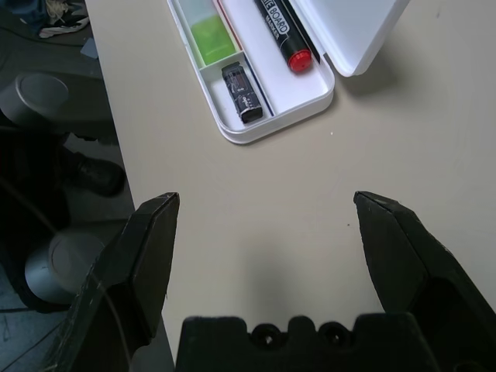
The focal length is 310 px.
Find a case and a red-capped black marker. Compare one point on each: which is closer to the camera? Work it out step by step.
Case: pixel (346, 30), depth ≈ 19.1 cm
Red-capped black marker: pixel (295, 50), depth ≈ 21.4 cm
Comparison: 19.1 < 21.4
Answer: case
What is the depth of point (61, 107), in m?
0.40
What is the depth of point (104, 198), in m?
1.03
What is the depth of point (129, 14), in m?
0.26
